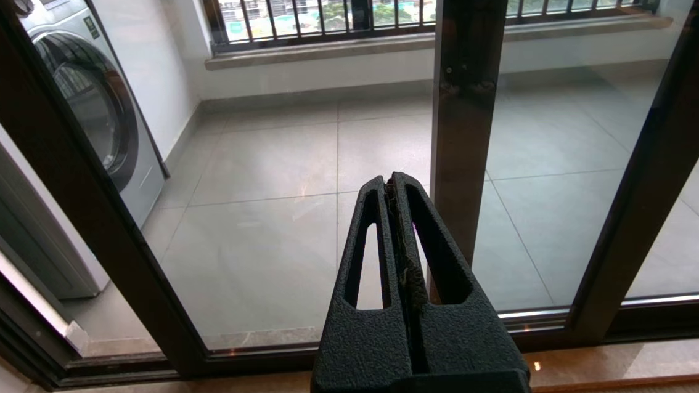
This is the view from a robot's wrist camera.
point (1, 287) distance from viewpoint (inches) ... 33.3
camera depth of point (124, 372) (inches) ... 40.0
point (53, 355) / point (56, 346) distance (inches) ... 0.8
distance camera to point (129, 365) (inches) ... 39.8
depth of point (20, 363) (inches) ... 35.7
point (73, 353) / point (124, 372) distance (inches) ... 5.4
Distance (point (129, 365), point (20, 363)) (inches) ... 8.8
